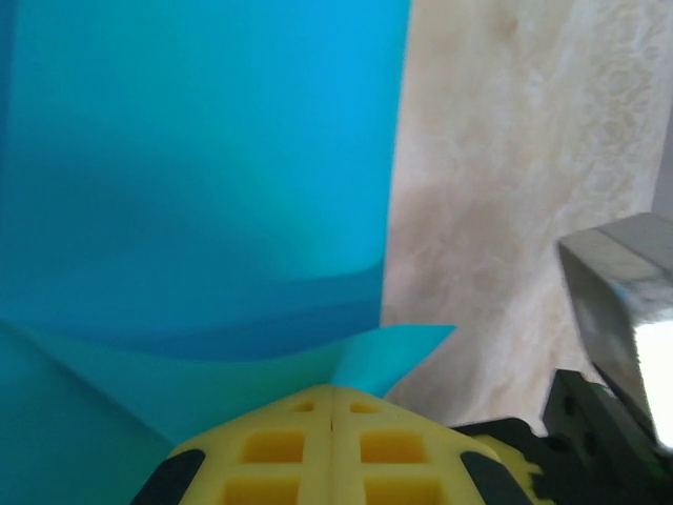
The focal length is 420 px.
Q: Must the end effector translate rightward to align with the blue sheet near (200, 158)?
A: No.
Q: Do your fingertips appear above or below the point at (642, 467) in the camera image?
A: Above.
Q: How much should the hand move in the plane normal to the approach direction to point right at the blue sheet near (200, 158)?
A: Left 0.025 m; up 0.054 m.
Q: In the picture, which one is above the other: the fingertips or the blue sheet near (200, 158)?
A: The blue sheet near (200, 158).
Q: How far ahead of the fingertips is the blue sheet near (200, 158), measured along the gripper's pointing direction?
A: Approx. 0.008 m.
